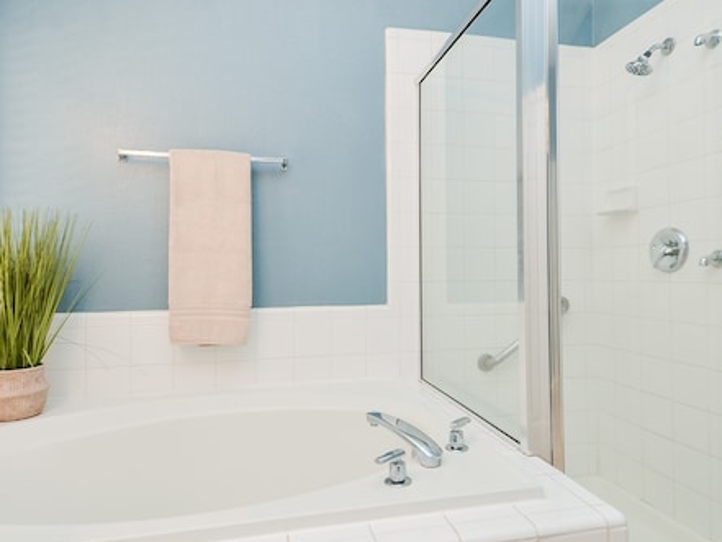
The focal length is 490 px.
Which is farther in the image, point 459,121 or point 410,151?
point 410,151

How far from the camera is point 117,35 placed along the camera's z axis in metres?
1.76

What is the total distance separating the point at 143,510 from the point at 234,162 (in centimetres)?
113

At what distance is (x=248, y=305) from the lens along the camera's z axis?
174 centimetres

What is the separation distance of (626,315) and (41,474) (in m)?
1.78

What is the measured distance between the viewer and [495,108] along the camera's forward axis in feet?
4.57

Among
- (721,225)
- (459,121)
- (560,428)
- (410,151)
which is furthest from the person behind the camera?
(410,151)

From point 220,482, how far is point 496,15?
1593 millimetres

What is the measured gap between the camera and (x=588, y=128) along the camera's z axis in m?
1.38

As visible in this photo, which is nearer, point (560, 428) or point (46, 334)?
point (560, 428)

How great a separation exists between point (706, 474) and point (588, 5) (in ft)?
4.56

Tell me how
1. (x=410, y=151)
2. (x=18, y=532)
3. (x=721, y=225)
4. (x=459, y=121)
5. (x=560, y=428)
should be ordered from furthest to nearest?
(x=410, y=151), (x=459, y=121), (x=721, y=225), (x=560, y=428), (x=18, y=532)

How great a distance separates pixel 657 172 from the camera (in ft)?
4.85

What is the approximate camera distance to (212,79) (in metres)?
1.82

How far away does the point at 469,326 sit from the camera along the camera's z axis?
1.58 metres

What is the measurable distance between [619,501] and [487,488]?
0.90 m

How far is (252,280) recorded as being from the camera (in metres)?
1.84

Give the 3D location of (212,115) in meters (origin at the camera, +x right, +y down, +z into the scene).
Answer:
(-0.54, -0.57, 1.82)

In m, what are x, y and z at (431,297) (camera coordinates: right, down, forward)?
(0.28, 0.10, 1.87)

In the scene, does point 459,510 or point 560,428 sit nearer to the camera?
point 459,510

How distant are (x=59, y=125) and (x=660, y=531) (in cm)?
238

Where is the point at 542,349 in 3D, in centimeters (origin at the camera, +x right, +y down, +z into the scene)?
(44, 19, 117)

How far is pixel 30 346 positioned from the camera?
1.54 metres
